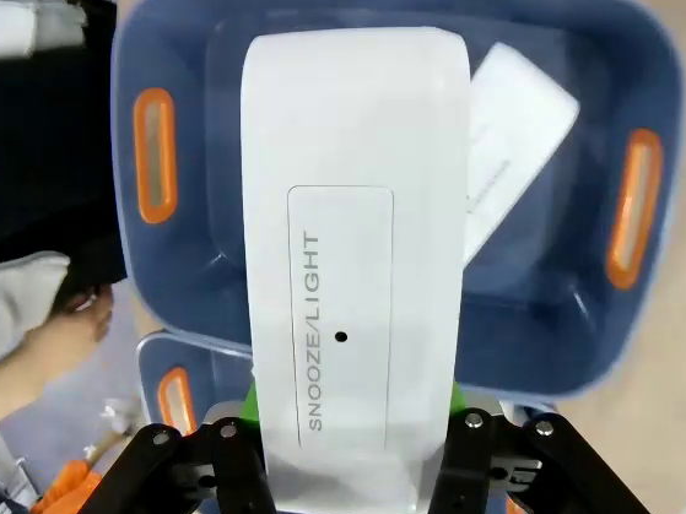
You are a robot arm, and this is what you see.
- How much distance separates the camera from the clock at (x=354, y=257)?
- roughly 8.8 centimeters
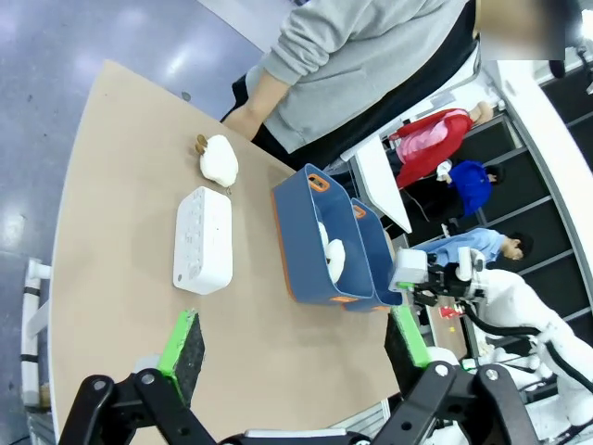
- How much distance separates the camera from the table at (x=120, y=167)?
- roughly 40.7 centimeters
